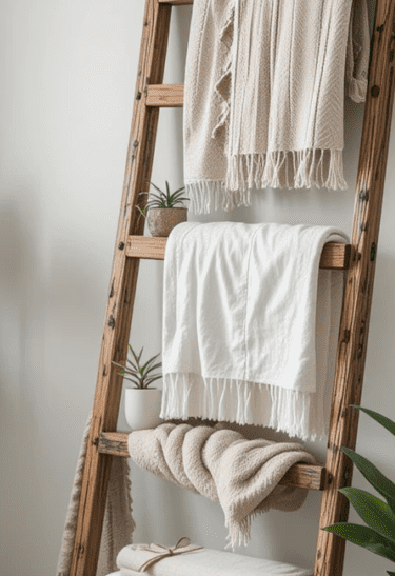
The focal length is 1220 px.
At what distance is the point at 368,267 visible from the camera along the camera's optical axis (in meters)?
2.68

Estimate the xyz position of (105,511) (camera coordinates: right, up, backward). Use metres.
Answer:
(-0.23, -0.57, -3.13)

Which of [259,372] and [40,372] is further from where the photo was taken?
[40,372]

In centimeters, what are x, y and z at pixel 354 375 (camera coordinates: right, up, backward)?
(34, -19, -268)

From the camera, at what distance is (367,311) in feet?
8.84

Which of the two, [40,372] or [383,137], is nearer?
[383,137]

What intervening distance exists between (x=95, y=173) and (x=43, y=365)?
1.88 feet

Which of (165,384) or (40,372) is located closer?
(165,384)

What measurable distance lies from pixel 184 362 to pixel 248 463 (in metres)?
0.30

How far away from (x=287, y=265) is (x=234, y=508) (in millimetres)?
552

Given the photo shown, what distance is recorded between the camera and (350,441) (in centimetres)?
268

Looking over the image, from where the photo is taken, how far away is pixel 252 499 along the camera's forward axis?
2.72m

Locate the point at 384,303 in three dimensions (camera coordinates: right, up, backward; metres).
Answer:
(0.43, -0.04, -2.82)

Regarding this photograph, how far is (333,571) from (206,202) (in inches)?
36.7

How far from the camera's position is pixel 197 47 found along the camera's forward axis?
2902mm

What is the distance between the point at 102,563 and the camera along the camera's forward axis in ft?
10.3

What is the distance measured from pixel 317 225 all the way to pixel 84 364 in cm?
88

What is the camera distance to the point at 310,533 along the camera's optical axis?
9.64ft

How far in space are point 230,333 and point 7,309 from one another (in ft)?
3.16

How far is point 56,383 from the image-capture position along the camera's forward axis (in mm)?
3445

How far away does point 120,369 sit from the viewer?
3057 mm
